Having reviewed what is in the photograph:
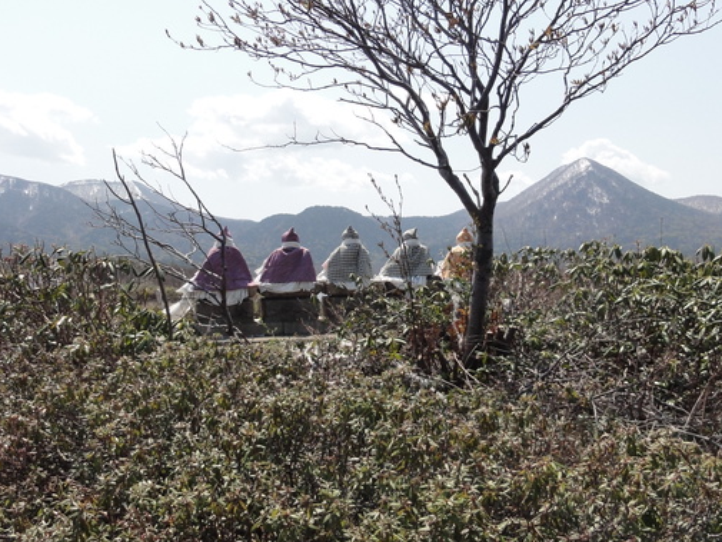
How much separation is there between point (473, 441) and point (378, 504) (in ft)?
1.59

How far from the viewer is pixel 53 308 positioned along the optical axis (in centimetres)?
582

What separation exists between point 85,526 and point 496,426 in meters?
1.54

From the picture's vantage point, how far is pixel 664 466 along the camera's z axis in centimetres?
246

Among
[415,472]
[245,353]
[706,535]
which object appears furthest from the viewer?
[245,353]

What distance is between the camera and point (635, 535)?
2054 mm

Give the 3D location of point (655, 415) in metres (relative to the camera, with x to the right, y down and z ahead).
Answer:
(1.51, 0.74, 3.82)

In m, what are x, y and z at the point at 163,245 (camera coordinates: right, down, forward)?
(-1.37, -0.18, 5.23)

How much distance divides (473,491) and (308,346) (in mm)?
2568

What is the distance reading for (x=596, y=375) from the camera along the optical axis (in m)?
4.52

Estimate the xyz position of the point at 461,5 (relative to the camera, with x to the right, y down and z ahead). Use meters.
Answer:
(0.67, -1.78, 4.88)

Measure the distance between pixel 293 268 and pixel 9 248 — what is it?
4046mm

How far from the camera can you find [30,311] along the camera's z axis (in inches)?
224

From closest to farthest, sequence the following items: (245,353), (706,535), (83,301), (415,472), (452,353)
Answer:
(706,535) → (415,472) → (245,353) → (452,353) → (83,301)

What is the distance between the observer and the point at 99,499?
8.09 feet

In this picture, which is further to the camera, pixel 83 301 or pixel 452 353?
pixel 83 301

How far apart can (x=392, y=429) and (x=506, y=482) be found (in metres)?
0.55

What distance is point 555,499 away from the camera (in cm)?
216

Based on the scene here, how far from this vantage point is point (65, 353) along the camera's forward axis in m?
4.06

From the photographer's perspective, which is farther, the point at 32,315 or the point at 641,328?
the point at 32,315

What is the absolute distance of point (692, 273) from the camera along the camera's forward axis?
5201 mm

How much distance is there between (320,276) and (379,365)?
6.87m
